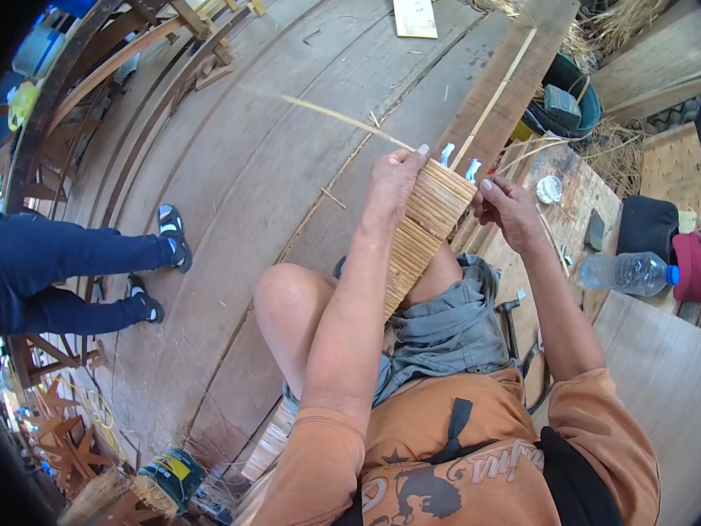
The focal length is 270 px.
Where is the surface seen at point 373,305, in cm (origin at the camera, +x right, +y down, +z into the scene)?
(2.5, 4.7, 29.3)

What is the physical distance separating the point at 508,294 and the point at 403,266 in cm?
28.3

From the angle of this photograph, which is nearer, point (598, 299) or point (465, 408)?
point (465, 408)

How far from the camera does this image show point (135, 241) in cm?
66.4

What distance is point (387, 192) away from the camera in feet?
0.976

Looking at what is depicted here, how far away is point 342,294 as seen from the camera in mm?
293

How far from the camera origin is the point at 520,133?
0.692m

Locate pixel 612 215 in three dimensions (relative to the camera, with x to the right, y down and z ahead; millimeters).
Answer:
(658, -119, 428)

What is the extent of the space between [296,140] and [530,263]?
0.796 meters

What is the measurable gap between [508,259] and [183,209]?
108.3cm

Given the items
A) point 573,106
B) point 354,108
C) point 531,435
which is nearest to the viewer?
point 531,435

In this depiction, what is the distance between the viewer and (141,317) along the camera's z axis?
2.759ft

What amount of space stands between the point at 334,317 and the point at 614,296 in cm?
65.3

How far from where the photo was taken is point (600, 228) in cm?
42.7

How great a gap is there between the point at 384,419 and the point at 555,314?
0.263 m

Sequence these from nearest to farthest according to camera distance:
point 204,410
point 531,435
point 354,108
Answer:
point 531,435
point 354,108
point 204,410

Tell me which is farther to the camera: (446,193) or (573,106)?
(573,106)

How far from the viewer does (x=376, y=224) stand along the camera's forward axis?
0.969ft

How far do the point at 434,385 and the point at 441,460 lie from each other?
11.4cm

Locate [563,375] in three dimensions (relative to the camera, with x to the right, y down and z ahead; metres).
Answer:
(0.283, 0.156, 0.254)

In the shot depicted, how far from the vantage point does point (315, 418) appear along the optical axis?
9.26 inches

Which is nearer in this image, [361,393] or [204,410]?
[361,393]

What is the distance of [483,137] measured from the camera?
288 millimetres
